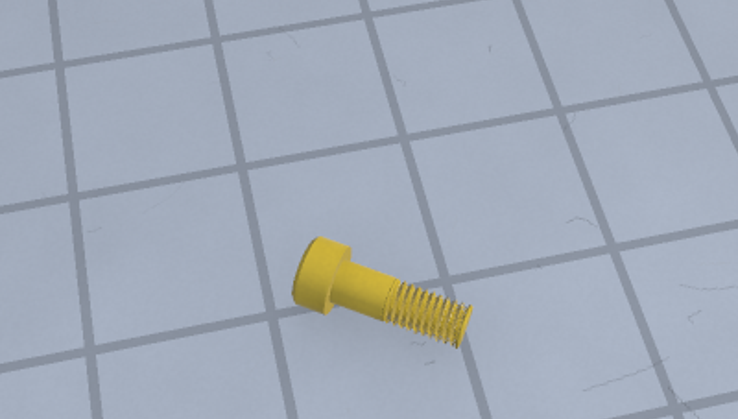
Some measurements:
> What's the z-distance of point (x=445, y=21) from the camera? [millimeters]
About 220 mm.
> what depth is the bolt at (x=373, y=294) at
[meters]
About 0.177 m.
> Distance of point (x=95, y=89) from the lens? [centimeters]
About 20.9 cm.
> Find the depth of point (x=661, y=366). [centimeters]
About 18.2 cm.
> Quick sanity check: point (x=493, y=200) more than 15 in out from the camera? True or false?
False.
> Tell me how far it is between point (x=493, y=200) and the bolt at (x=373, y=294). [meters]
About 0.035 m.
